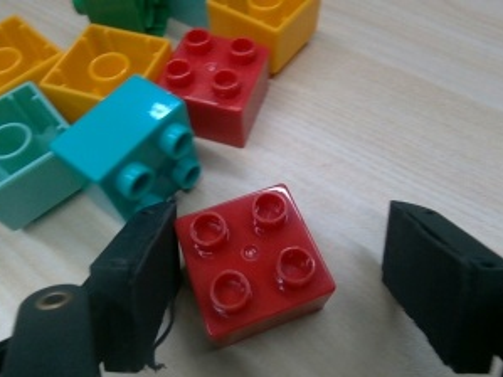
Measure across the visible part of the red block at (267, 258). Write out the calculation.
True size ~ 3.2 cm
Edge pixels: (191, 284), (315, 242)
Size in the image = sqrt((315 - 191)**2 + (284 - 242)**2) = 131 px
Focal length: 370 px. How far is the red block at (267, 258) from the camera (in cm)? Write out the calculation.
Distance = focal length * true size / size in the image = 370 * 3.2 / 131 = 9.0 cm
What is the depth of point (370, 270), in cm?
10.9
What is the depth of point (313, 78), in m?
0.146
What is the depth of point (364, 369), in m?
0.096
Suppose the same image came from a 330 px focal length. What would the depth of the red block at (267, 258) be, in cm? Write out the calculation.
Distance = focal length * true size / size in the image = 330 * 3.2 / 131 = 8.1 cm
